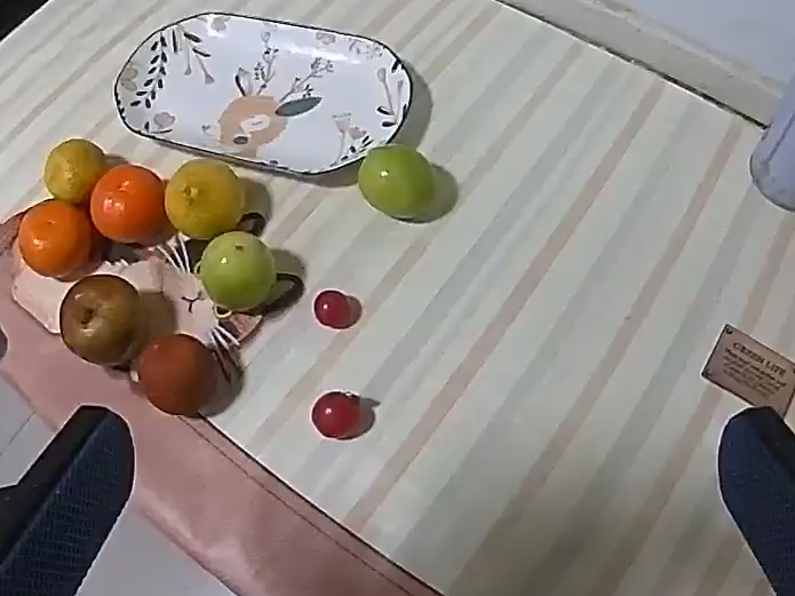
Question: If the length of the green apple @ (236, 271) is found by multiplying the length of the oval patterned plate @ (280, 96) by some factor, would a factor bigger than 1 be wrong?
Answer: yes

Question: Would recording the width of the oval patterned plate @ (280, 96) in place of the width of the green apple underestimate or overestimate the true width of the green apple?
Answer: overestimate

